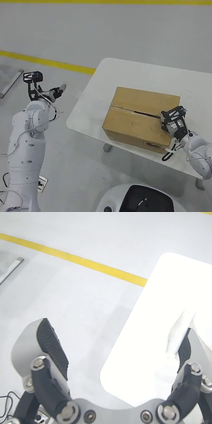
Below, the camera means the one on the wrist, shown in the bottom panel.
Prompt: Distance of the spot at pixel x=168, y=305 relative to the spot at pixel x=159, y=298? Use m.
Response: 0.038 metres

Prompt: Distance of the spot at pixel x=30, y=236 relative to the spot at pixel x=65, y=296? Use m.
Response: 1.078 metres

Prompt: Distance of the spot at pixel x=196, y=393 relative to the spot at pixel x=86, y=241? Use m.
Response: 1.733 metres

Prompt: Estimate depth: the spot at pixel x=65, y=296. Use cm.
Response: 124.4 centimetres

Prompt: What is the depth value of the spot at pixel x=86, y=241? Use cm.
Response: 152.6 centimetres

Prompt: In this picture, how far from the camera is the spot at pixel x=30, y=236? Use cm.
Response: 169.2 centimetres

